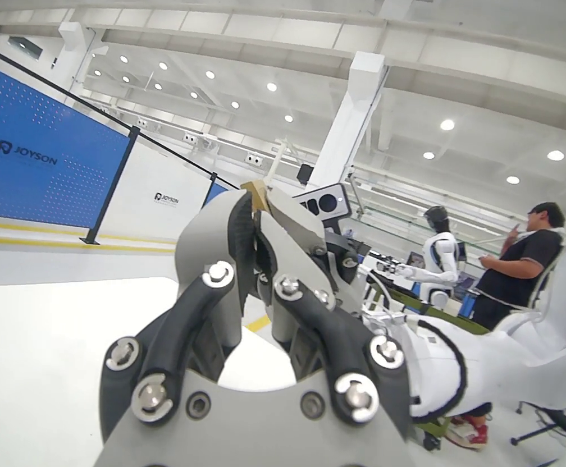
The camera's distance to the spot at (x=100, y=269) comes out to 1.91 meters.
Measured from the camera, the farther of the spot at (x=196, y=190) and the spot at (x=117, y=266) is the spot at (x=196, y=190).
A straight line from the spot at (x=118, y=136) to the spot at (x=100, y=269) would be 1.14 meters long.
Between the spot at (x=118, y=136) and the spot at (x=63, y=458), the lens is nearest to the spot at (x=63, y=458).
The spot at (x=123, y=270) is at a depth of 2.08 meters.
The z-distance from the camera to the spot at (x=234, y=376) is 0.48 meters.
